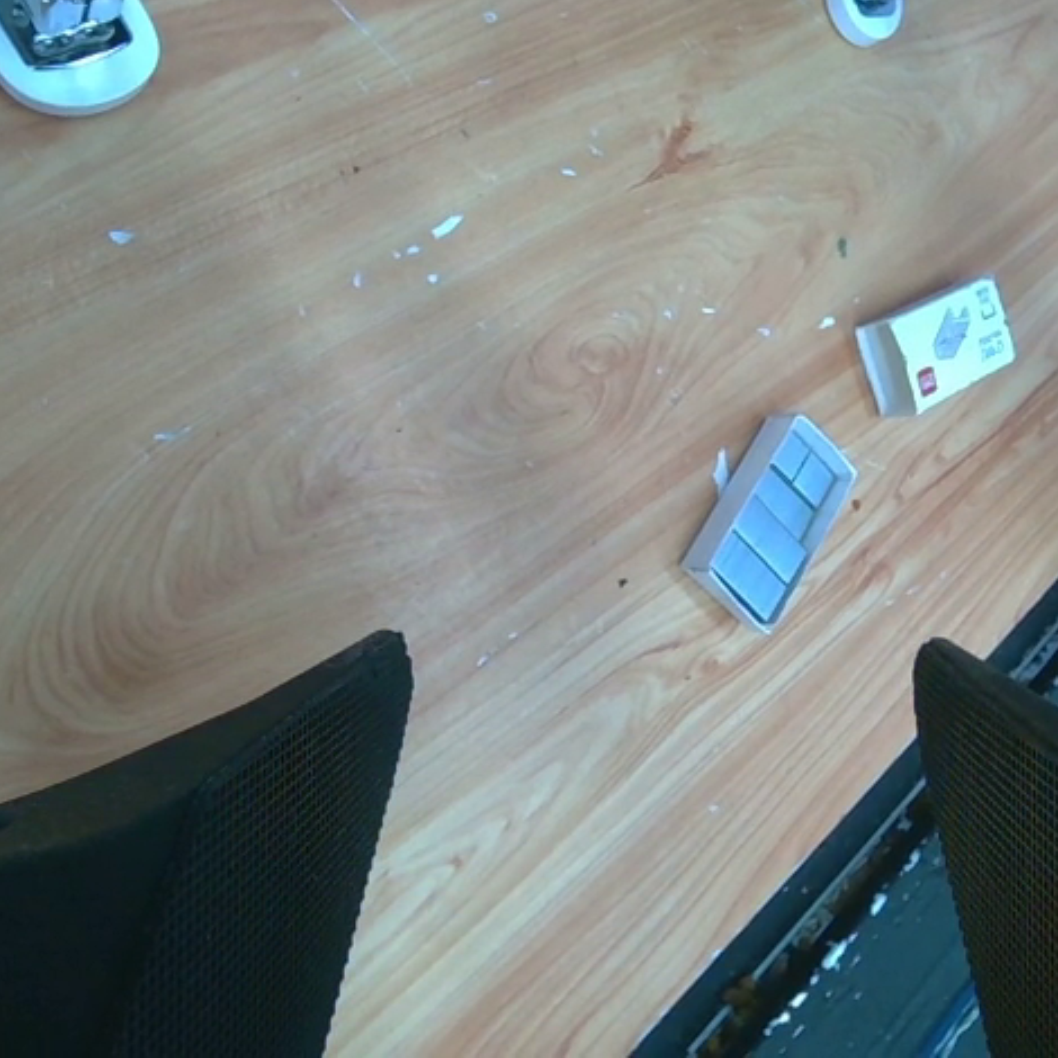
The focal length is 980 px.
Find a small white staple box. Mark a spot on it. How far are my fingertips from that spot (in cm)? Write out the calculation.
Where the fingertips would meet: pixel (656, 649), depth ≈ 14.9 cm
Small white staple box: pixel (939, 343), depth ≈ 30.9 cm
Forward = object depth - fingertip depth = 30.9 - 14.9 = 16.0 cm
Right of the fingertips ≈ 8.9 cm
Down from the fingertips ≈ -7.7 cm
Total distance = sqrt(forward^2 + right^2 + down^2) = sqrt(16.0^2 + 8.9^2 + (-7.7)^2) = 19.9 cm
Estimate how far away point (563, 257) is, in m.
0.250
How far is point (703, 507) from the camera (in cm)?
27.7
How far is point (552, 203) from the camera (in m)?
0.248
